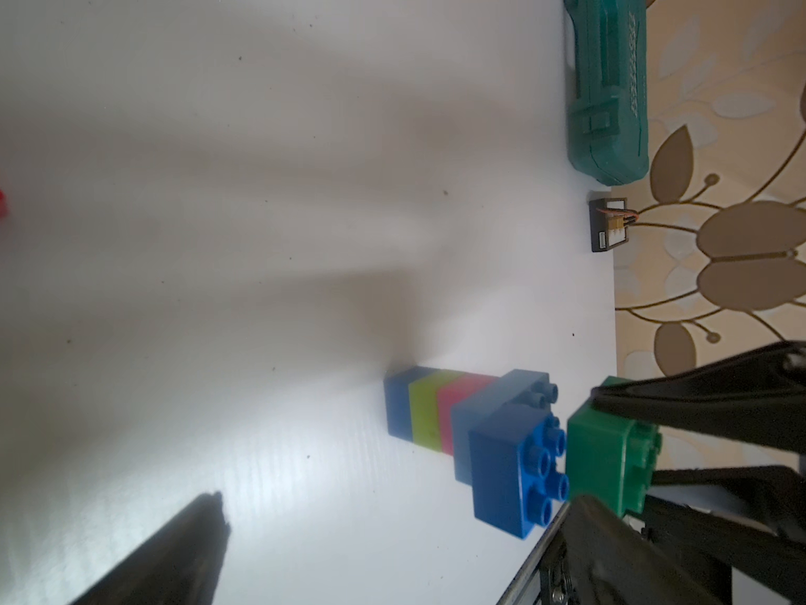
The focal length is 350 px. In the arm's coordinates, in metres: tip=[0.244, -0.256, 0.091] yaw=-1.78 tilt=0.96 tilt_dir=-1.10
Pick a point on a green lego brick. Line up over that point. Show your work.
Green lego brick: at (424, 388)
Where the gripper would land: (259, 452)
Gap right in the image ≈ 0.070 m
Gap up in the image ≈ 0.021 m
Image right, in the arm's axes = (cos(yaw), sin(yaw)) = (cos(-1.78), sin(-1.78)) = (-0.208, -0.978)
Image up, in the arm's axes = (-sin(yaw), cos(yaw)) = (0.978, -0.208)
Move = gap right × image right + gap up × image up = 0.070 × (-0.208, -0.978) + 0.021 × (0.978, -0.208) = (0.006, -0.073) m
New position = tip + move = (0.244, -0.256) + (0.006, -0.073) = (0.250, -0.329) m
Distance to move = √(0.006² + (-0.073)²) = 0.073 m
Lined up already (within 0.02 m)? 0.073 ≥ 0.02, so no
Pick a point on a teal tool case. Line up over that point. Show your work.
Teal tool case: at (606, 114)
Where the gripper would land: (259, 452)
Gap right in the image ≈ 0.357 m
Gap up in the image ≈ 0.273 m
Image right, in the arm's axes = (cos(yaw), sin(yaw)) = (cos(-1.78), sin(-1.78)) = (-0.208, -0.978)
Image up, in the arm's axes = (-sin(yaw), cos(yaw)) = (0.978, -0.208)
Move = gap right × image right + gap up × image up = 0.357 × (-0.208, -0.978) + 0.273 × (0.978, -0.208) = (0.193, -0.406) m
New position = tip + move = (0.244, -0.256) + (0.193, -0.406) = (0.437, -0.662) m
Distance to move = √(0.193² + (-0.406)²) = 0.450 m
Lined up already (within 0.02 m)? 0.450 ≥ 0.02, so no
